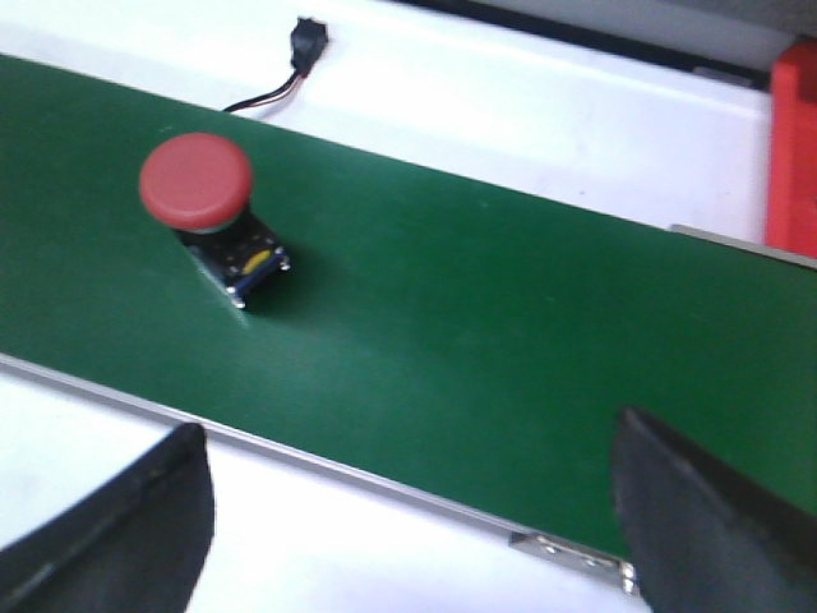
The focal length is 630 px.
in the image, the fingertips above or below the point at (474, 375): Below.
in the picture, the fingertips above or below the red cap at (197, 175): Below.
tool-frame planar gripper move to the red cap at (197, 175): 0.075 metres to the left, 0.032 metres up.
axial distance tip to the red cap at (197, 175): 0.118 metres.
